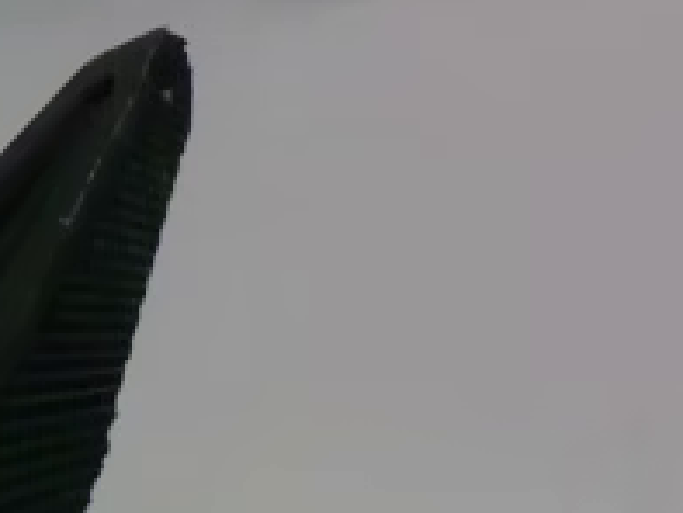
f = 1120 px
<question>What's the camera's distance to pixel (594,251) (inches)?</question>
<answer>About 11.8 in.</answer>
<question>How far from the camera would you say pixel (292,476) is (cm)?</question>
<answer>Roughly 27.6 cm from the viewpoint.</answer>
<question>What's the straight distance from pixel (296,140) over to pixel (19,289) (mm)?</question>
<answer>Straight line: 271 mm.</answer>
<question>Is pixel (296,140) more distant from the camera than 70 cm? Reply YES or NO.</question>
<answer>NO</answer>
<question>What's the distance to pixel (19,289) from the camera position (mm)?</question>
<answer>Its depth is about 90 mm.</answer>
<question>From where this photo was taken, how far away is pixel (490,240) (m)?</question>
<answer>Depth: 0.312 m.</answer>
